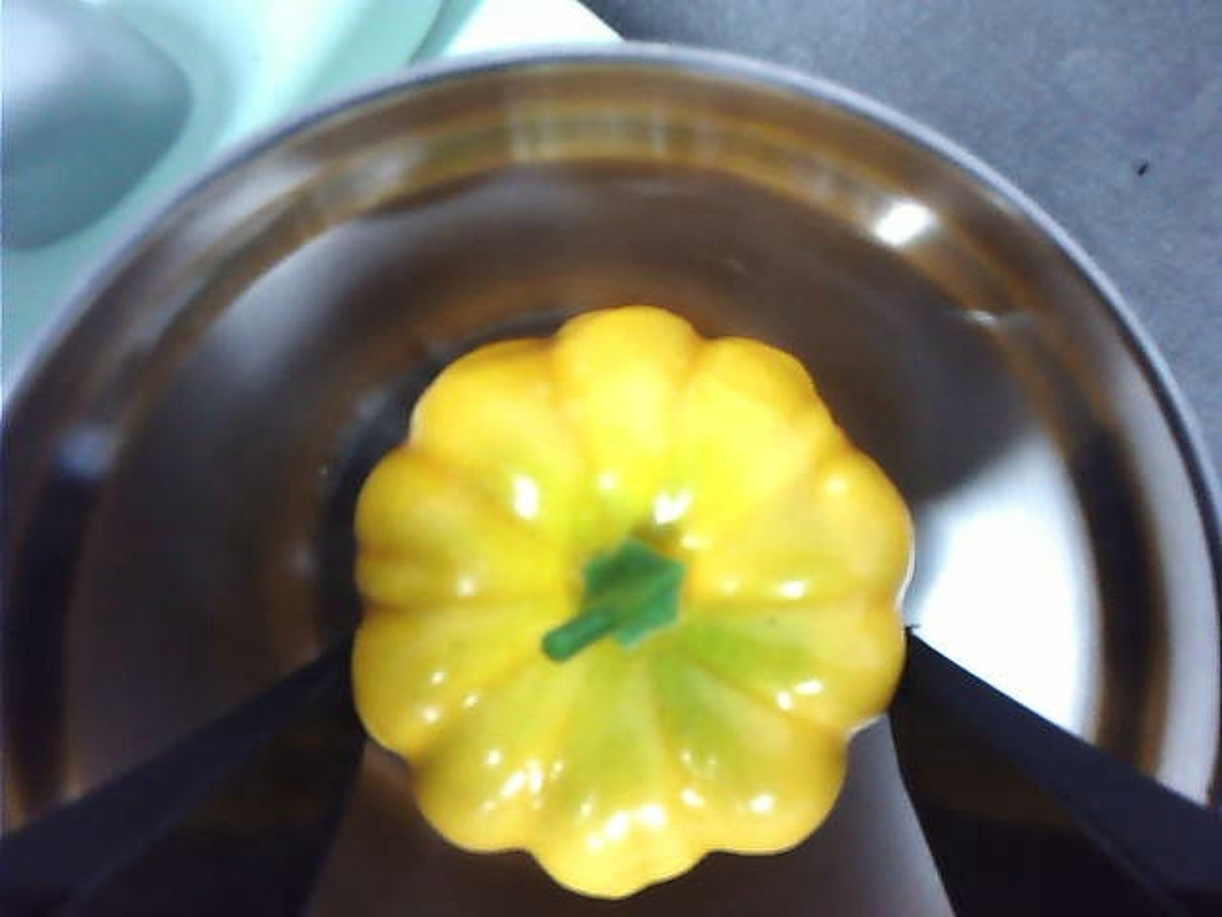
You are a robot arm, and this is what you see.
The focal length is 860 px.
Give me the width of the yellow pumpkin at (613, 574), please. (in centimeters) 6.4 cm
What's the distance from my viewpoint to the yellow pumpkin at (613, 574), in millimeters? 95 mm
